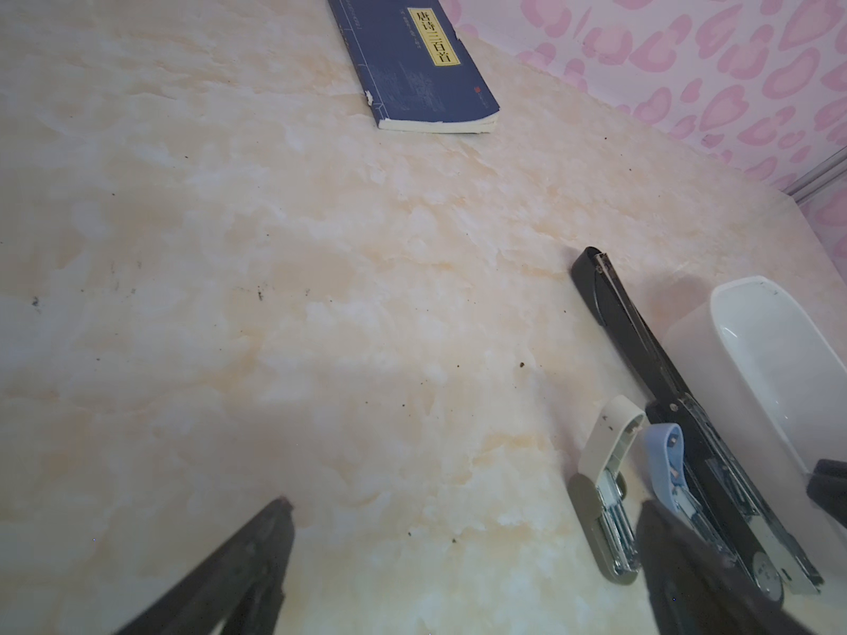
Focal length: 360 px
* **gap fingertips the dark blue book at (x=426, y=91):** 14.6 in
